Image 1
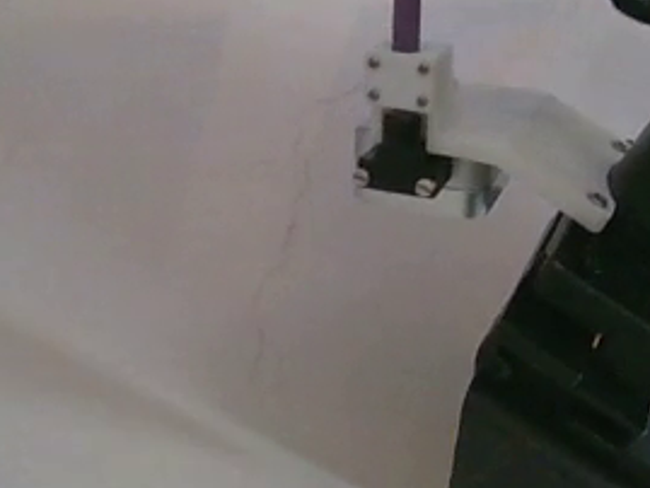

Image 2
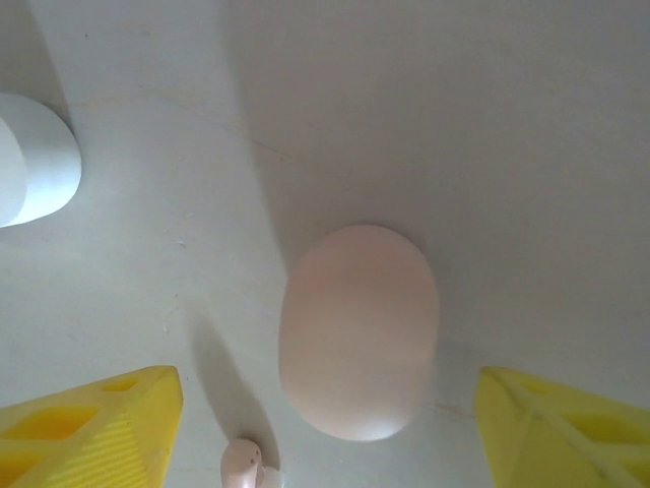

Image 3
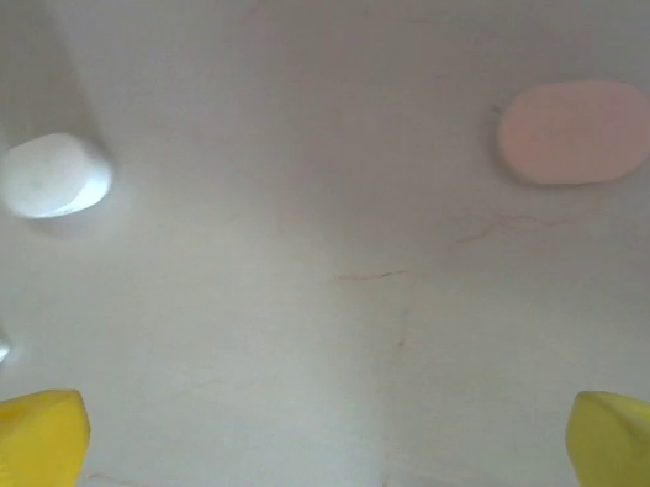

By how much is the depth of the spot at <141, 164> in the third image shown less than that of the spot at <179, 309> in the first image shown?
7.6 cm

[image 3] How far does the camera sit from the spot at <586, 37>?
21.5 cm

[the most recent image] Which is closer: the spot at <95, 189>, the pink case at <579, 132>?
the pink case at <579, 132>

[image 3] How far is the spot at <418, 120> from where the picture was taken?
23.3 cm

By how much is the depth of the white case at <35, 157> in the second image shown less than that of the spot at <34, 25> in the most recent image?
17.1 cm

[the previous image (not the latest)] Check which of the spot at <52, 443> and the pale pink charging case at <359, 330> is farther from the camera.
the pale pink charging case at <359, 330>

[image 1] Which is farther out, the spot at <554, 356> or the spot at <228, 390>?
the spot at <228, 390>

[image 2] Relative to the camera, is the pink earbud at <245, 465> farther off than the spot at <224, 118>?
yes

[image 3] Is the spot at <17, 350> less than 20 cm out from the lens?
no

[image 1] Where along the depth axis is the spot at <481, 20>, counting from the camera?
57.7 cm

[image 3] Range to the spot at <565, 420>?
22.0 cm

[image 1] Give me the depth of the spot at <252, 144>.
42.7 cm

